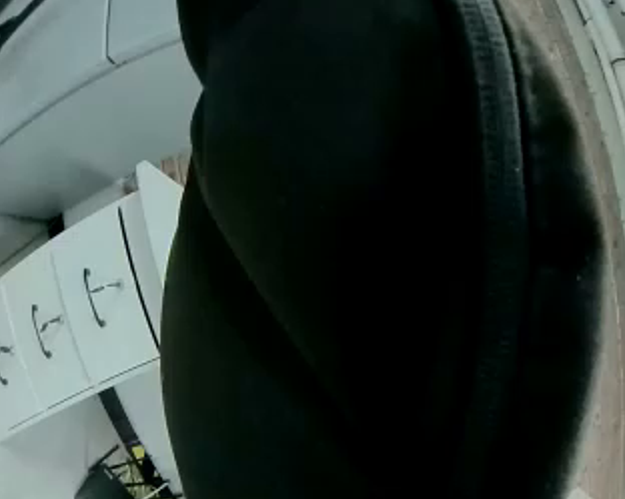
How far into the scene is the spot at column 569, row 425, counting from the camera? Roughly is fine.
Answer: 0.04 m
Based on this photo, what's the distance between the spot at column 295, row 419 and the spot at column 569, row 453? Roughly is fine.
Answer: 0.10 m
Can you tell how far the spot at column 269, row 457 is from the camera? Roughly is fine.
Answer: 0.11 m
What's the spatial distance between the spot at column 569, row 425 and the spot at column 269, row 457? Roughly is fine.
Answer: 0.11 m
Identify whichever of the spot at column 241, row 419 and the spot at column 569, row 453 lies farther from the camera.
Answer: the spot at column 241, row 419
